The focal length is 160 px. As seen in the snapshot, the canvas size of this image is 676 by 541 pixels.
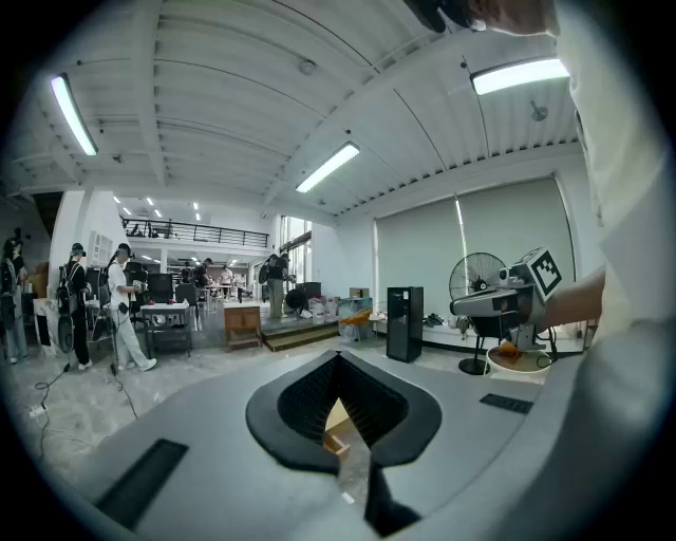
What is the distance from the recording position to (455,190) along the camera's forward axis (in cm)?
215.6

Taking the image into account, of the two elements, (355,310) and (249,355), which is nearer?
(249,355)

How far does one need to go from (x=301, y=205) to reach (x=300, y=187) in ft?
4.54

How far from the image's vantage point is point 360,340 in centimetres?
298.6

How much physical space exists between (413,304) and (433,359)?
913mm

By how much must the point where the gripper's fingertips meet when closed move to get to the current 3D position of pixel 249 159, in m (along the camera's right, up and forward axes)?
(-1.325, 1.671, 1.774)

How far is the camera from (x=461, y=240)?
2282 millimetres

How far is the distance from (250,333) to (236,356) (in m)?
0.65

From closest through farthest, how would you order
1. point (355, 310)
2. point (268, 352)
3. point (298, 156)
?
point (298, 156) < point (268, 352) < point (355, 310)

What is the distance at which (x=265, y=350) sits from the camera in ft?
7.98

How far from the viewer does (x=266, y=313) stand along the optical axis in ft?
13.93

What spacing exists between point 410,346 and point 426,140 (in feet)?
9.12

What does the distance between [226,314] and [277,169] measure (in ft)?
8.20

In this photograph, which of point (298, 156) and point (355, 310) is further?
point (355, 310)

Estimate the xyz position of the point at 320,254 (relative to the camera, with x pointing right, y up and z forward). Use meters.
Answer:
(-0.581, 0.455, 4.872)

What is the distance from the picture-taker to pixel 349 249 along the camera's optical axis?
4018mm

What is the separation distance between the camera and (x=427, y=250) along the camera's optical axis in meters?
2.73

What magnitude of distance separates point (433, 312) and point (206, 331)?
13.434ft

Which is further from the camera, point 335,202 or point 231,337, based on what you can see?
point 335,202

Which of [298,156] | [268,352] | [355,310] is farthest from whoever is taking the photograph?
[355,310]

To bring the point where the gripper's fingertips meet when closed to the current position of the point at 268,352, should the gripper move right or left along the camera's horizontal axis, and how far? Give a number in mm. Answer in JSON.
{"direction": "left", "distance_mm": 1194}

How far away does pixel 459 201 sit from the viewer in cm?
226.5

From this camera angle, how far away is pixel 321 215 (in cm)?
393.7

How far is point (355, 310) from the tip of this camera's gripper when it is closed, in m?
3.03

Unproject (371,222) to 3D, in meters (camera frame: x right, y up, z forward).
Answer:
(0.735, 1.071, 3.548)

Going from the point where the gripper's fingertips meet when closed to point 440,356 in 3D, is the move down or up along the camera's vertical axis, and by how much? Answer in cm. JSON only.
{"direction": "down", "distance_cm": 127.4}

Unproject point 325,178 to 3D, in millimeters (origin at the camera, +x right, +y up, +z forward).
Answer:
(-236, 1586, 2550)
